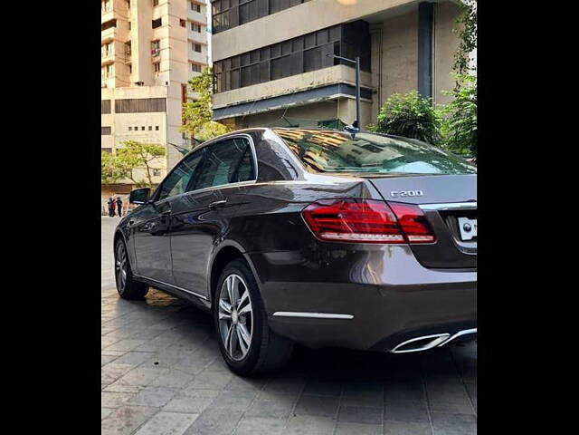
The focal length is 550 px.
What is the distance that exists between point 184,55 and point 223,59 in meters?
38.2

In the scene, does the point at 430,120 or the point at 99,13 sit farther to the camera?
the point at 430,120

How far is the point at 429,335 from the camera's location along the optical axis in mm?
2484

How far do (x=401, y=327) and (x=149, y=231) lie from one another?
106 inches

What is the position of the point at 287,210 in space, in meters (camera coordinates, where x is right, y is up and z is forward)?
(-0.01, 0.03, 2.76)

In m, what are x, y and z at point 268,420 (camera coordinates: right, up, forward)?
(-0.10, -0.94, 2.56)

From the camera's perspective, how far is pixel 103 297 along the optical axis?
223 inches

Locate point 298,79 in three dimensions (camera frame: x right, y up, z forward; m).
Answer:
(0.40, 6.37, 25.42)

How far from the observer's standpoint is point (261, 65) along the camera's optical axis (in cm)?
2758

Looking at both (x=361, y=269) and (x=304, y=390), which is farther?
(x=304, y=390)

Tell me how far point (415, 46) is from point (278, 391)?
75.4 ft

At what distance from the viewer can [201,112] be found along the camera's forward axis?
115 ft

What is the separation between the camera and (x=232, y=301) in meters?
3.21

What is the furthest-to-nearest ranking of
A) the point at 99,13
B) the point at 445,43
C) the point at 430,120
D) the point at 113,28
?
the point at 113,28
the point at 445,43
the point at 430,120
the point at 99,13

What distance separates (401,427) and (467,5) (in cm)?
1732

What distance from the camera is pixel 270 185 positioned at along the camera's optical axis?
3.00 metres

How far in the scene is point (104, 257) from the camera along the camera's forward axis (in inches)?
416

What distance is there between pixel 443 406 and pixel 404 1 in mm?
22780

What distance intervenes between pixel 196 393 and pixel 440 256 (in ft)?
4.81

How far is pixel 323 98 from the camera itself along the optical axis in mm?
24344

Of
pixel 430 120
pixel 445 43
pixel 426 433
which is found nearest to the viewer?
pixel 426 433

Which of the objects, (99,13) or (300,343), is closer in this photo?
(99,13)

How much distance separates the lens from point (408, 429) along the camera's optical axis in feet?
7.96
